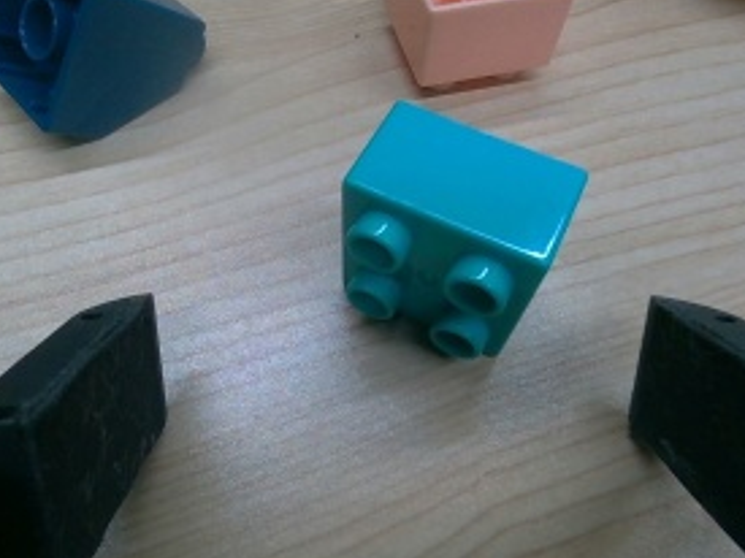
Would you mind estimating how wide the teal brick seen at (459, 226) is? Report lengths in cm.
My estimate is 3.1 cm.

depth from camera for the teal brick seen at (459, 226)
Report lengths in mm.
That's 82 mm.

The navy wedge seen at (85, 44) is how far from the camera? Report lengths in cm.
11.4 cm or so.

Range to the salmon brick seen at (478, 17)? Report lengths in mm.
120 mm or so.

